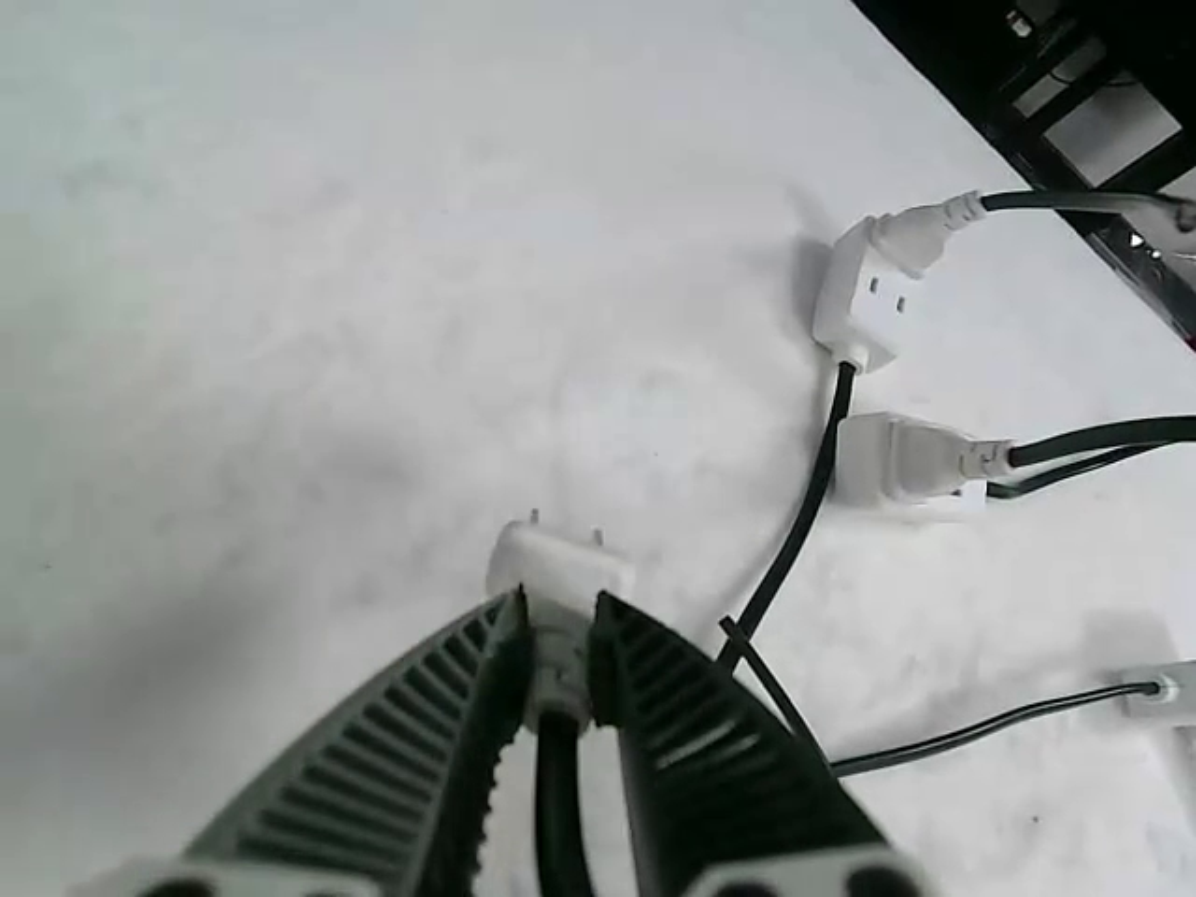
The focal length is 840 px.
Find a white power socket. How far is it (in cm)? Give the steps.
Location: (866, 307)
Edge pixels: (825, 281), (914, 309)
Apparent size = √((914 − 825)² + (309 − 281)²) = 93 px
Physical size ≈ 3.0 cm
Distance = focal length × physical size ÷ apparent size = 840 × 3.0 ÷ 93 = 27.1 cm
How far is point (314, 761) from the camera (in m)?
0.088
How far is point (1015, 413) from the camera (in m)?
0.312
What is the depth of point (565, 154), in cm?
25.6
